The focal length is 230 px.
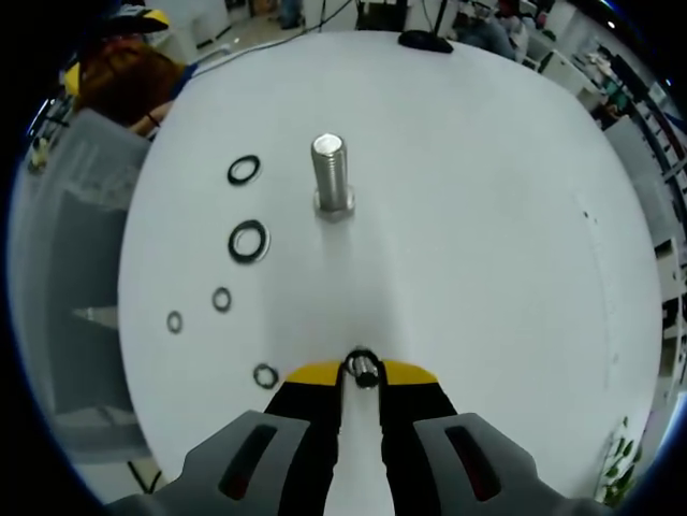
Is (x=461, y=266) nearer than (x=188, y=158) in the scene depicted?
Yes

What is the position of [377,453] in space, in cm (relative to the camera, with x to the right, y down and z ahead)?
(1.9, 13.9, 12.2)

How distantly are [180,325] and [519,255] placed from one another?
295mm

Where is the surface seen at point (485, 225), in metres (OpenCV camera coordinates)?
(0.114, -0.031, 0.169)

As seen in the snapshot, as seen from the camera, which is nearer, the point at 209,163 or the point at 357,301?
the point at 357,301

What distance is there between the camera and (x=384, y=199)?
173mm

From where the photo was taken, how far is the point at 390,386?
3.14 inches

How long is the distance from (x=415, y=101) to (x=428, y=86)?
0.054 meters

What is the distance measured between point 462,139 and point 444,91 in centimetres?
9.9

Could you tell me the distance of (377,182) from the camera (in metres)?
0.177

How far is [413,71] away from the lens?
0.770 ft

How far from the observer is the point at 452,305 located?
0.151 m

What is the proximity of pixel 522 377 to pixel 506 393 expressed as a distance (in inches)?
0.82

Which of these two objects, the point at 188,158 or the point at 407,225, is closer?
the point at 407,225

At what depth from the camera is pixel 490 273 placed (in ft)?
0.517

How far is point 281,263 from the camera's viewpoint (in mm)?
158

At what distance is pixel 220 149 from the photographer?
19.0cm
